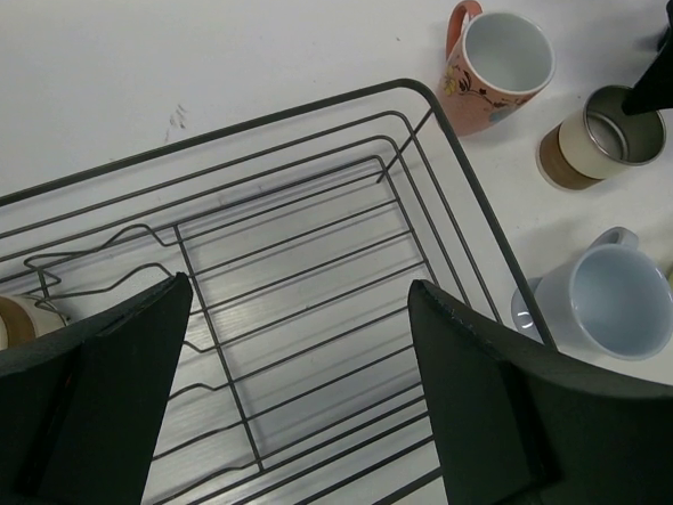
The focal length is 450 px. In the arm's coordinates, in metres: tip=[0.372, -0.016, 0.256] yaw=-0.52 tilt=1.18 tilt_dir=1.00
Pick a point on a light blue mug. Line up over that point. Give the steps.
Light blue mug: pixel (607, 300)
Going straight down, the gripper lands at: (275, 337)
Error right in the picture ≈ 0.280 m
Error up in the picture ≈ 0.031 m
Picture right, in the arm's axes = (cos(yaw), sin(yaw)) = (cos(-0.52), sin(-0.52)) = (0.868, -0.497)
Picture up, in the arm's axes = (-sin(yaw), cos(yaw)) = (0.497, 0.868)
Move = error right · picture right + error up · picture up = 0.280 · (0.868, -0.497) + 0.031 · (0.497, 0.868) = (0.258, -0.112) m
Target = tip + move = (0.372, -0.016) + (0.258, -0.112) = (0.630, -0.128) m
Length of the move = √(0.258² + (-0.112)²) = 0.281 m
Lined up before moving (within 0.02 m)? 0.281 ≥ 0.02, so no
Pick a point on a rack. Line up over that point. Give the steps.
Rack: pixel (300, 217)
Going straight down, the gripper lands at: (275, 337)
Error right in the picture ≈ 0.019 m
Error up in the picture ≈ 0.108 m
Picture right, in the arm's axes = (cos(yaw), sin(yaw)) = (cos(-0.52), sin(-0.52)) = (0.868, -0.497)
Picture up, in the arm's axes = (-sin(yaw), cos(yaw)) = (0.497, 0.868)
Move = error right · picture right + error up · picture up = 0.019 · (0.868, -0.497) + 0.108 · (0.497, 0.868) = (0.070, 0.084) m
Target = tip + move = (0.372, -0.016) + (0.070, 0.084) = (0.442, 0.068) m
Length of the move = √(0.070² + 0.084²) = 0.109 m
Lined up before moving (within 0.02 m)? 0.109 ≥ 0.02, so no
